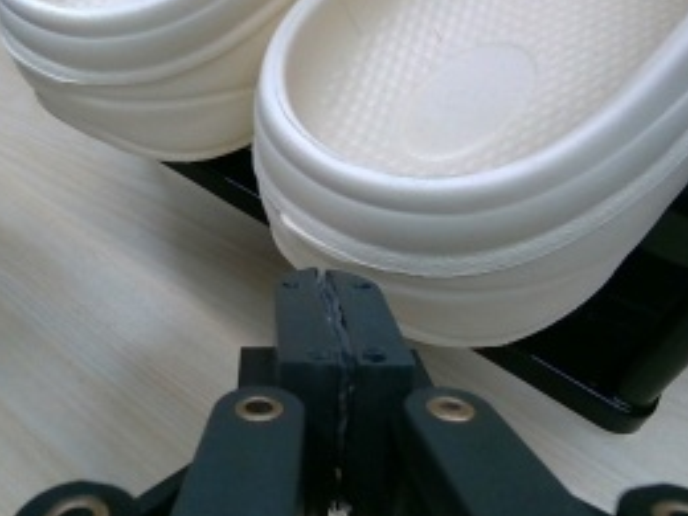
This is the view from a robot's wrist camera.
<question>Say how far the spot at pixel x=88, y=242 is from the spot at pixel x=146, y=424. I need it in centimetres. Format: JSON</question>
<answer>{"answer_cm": 10.0}</answer>
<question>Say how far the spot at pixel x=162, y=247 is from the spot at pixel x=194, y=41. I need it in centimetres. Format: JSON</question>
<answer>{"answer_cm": 13.9}</answer>
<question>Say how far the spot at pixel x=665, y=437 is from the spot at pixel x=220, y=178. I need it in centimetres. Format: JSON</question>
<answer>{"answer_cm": 22.0}</answer>
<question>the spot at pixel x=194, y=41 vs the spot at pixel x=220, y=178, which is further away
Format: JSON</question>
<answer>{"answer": "spot at pixel x=220, y=178"}</answer>
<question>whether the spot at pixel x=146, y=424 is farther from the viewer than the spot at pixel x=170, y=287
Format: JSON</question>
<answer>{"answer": false}</answer>
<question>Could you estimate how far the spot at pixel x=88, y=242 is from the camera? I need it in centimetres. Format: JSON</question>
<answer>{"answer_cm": 25.4}</answer>
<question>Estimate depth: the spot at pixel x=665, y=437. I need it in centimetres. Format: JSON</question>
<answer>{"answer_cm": 23.3}</answer>
